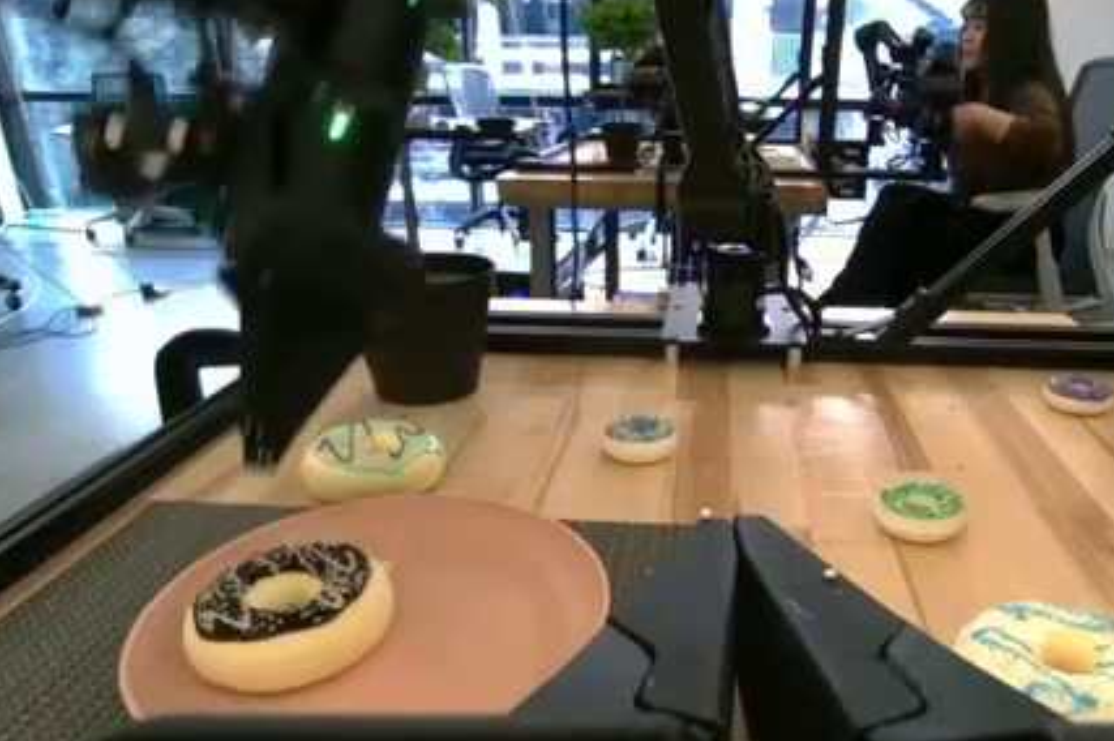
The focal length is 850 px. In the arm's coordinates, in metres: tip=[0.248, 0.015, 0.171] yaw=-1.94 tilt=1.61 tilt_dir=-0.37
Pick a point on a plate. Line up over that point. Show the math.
Plate: pixel (504, 585)
Spot straight below the gripper: below the image
Offset right in the image ≈ -0.084 m
Offset up in the image ≈ 0.261 m
Image right, in the arm's axes = (cos(yaw), sin(yaw)) = (cos(-1.94), sin(-1.94)) = (-0.361, -0.933)
Image up, in the arm's axes = (-sin(yaw), cos(yaw)) = (0.933, -0.361)
Move = offset right × image right + offset up × image up = -0.084 × (-0.361, -0.933) + 0.261 × (0.933, -0.361) = (0.274, -0.016) m
New position = tip + move = (0.248, 0.015) + (0.274, -0.016) = (0.522, -0.001) m
Distance to move = √(0.274² + (-0.016)²) = 0.274 m
Lined up already (within 0.02 m)? 0.274 ≥ 0.02, so no
